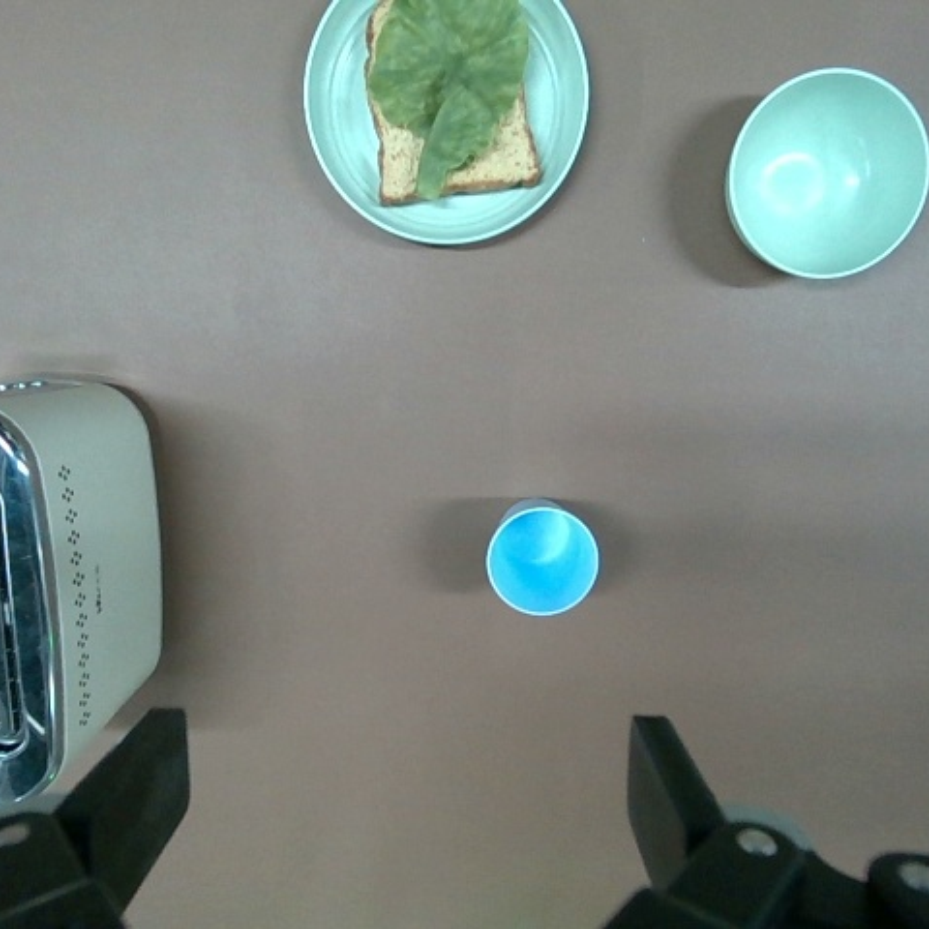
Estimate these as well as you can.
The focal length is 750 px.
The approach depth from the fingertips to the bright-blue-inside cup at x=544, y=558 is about 42.3 centimetres.
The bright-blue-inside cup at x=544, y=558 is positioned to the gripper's right.
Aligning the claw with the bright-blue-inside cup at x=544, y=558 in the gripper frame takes 7.8 centimetres right and 4.2 centimetres down.
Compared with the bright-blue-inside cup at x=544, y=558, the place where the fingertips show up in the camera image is lower.
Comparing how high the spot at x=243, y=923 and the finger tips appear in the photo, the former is lower.
